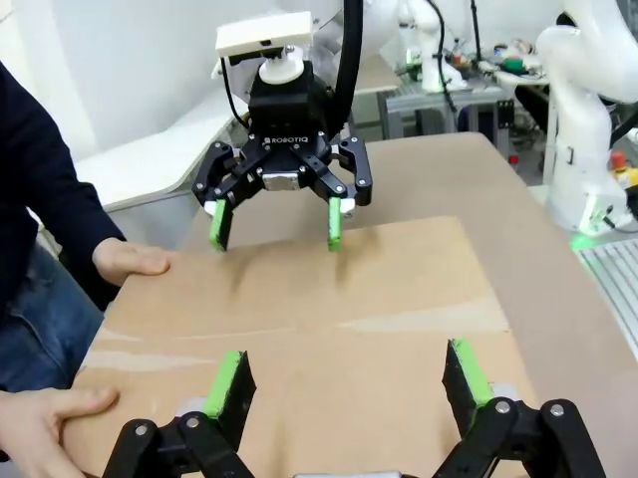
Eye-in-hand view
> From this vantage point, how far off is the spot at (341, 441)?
The spot at (341, 441) sits about 190 millimeters away.
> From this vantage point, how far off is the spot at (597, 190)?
The spot at (597, 190) sits about 476 millimeters away.
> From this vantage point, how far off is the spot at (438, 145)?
The spot at (438, 145) sits about 676 millimeters away.
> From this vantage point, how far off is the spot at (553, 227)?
The spot at (553, 227) sits about 418 millimeters away.
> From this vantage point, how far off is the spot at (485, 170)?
The spot at (485, 170) sits about 568 millimeters away.
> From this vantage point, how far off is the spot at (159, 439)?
The spot at (159, 439) sits about 91 millimeters away.
